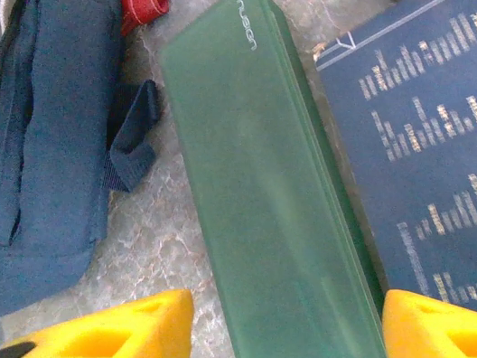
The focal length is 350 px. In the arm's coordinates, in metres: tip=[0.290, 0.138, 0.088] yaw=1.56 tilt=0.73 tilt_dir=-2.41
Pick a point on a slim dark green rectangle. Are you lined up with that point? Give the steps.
Slim dark green rectangle: at (266, 204)
Where the gripper would land if lowered straight down: (358, 271)
Gap right in the picture ~ -0.041 m
Gap up in the picture ~ 0.026 m
Picture right, in the arm's axes = (cos(yaw), sin(yaw)) = (cos(1.56), sin(1.56)) = (0.011, 1.000)
Picture up, in the arm's axes = (-sin(yaw), cos(yaw)) = (-1.000, 0.011)
Move = gap right * picture right + gap up * picture up = -0.041 * (0.011, 1.000) + 0.026 * (-1.000, 0.011) = (-0.026, -0.041) m
New position = tip + move = (0.290, 0.138) + (-0.026, -0.041) = (0.264, 0.097) m
Distance to move = sqrt((-0.026)**2 + (-0.041)**2) = 0.049 m
Lined up (within 0.02 m)? 0.049 >= 0.02, so no
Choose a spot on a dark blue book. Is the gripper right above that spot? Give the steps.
Dark blue book: at (465, 141)
Where the gripper would land if lowered straight down: (358, 271)
Gap right in the picture ~ 0.038 m
Gap up in the picture ~ 0.049 m
Picture right, in the arm's axes = (cos(yaw), sin(yaw)) = (cos(1.56), sin(1.56)) = (0.011, 1.000)
Picture up, in the arm's axes = (-sin(yaw), cos(yaw)) = (-1.000, 0.011)
Move = gap right * picture right + gap up * picture up = 0.038 * (0.011, 1.000) + 0.049 * (-1.000, 0.011) = (-0.049, 0.039) m
New position = tip + move = (0.290, 0.138) + (-0.049, 0.039) = (0.241, 0.177) m
Distance to move = sqrt((-0.049)**2 + 0.039**2) = 0.063 m
Lined up (within 0.02 m)? 0.063 >= 0.02, so no
